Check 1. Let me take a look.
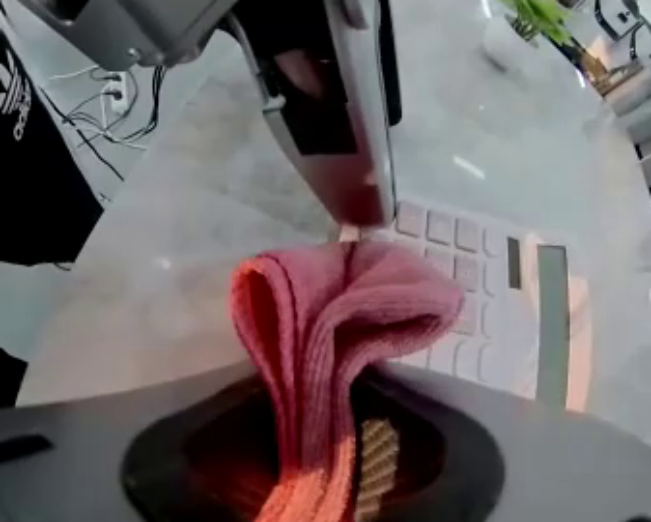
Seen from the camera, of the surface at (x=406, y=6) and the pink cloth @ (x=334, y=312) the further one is the surface at (x=406, y=6).
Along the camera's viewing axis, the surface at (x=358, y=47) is 5.6 centimetres out.
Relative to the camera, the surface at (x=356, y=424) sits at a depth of 8.9 centimetres.
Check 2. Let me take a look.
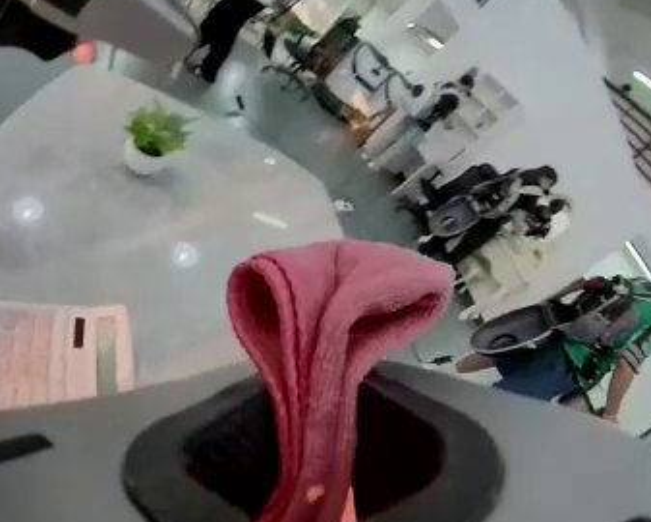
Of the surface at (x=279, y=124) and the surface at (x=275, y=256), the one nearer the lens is the surface at (x=275, y=256).
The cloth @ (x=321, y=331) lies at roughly 8.5 centimetres from the camera.
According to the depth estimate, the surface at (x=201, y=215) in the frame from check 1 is 12.8 centimetres from the camera.
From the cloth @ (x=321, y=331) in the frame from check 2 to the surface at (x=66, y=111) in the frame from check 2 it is 51.4 centimetres.
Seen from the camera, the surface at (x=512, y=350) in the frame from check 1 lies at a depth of 13.7 centimetres.
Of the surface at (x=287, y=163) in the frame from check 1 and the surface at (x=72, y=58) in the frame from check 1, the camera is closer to the surface at (x=287, y=163) in the frame from check 1.
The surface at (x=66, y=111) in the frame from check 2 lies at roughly 31.6 centimetres from the camera.
